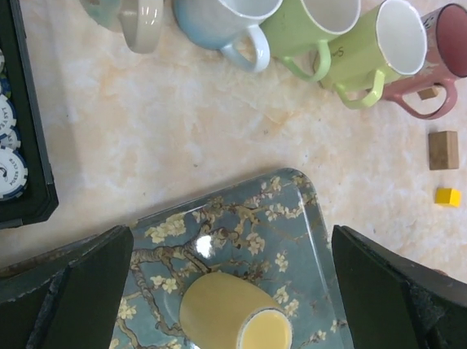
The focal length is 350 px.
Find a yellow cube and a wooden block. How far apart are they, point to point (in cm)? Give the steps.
Yellow cube: pixel (447, 194), depth ≈ 55.8 cm
Wooden block: pixel (444, 157), depth ≈ 54.8 cm
Offset in the image plane ≈ 5.8 cm
Depth offset = 55.8 - 54.8 = 1.0 cm
Distance = √(offset in the image plane² + depth offset²) = √(5.8² + 1.0²) = 5.9 cm
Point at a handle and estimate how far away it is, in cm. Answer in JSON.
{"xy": [254, 67], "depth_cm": 34.6}
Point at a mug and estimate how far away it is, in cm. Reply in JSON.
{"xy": [218, 18], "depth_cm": 32.3}
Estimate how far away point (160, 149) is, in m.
0.369
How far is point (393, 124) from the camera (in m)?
0.531
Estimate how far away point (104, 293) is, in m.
0.118
